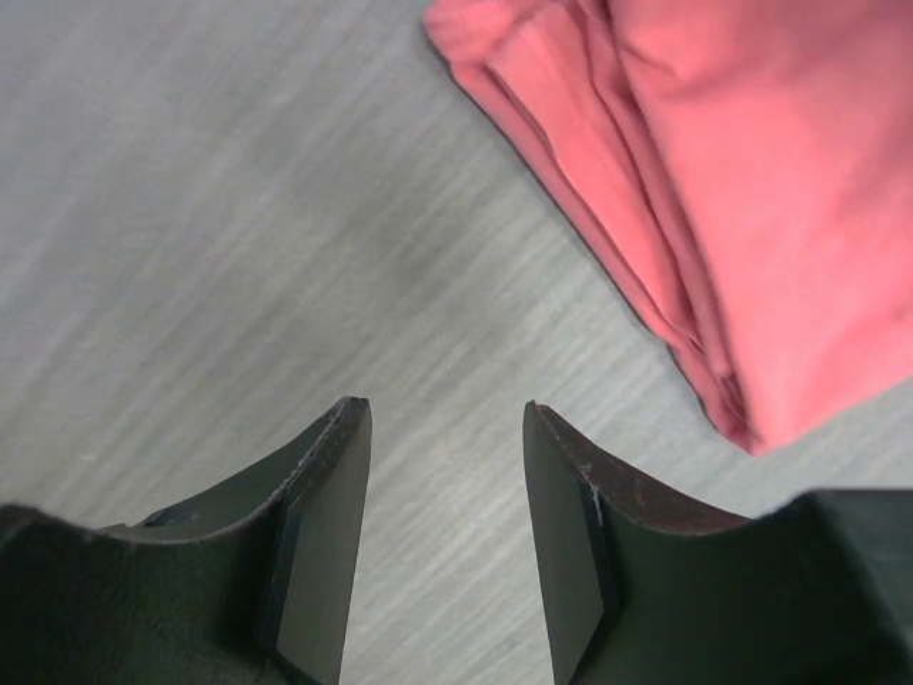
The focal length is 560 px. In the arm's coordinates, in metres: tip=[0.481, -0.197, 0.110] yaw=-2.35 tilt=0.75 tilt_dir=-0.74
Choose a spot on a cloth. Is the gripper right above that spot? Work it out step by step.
Cloth: pixel (721, 143)
Going straight down, the gripper lands at: (456, 359)
Error right in the picture ~ 0.092 m
Error up in the picture ~ 0.081 m
Picture right, in the arm's axes = (cos(yaw), sin(yaw)) = (cos(-2.35), sin(-2.35)) = (-0.703, -0.711)
Picture up, in the arm's axes = (-sin(yaw), cos(yaw)) = (0.711, -0.703)
Move = error right * picture right + error up * picture up = 0.092 * (-0.703, -0.711) + 0.081 * (0.711, -0.703) = (-0.007, -0.122) m
Target = tip + move = (0.481, -0.197) + (-0.007, -0.122) = (0.474, -0.319) m
Distance to move = sqrt((-0.007)**2 + (-0.122)**2) = 0.122 m
Lined up (within 0.02 m)? 0.122 >= 0.02, so no
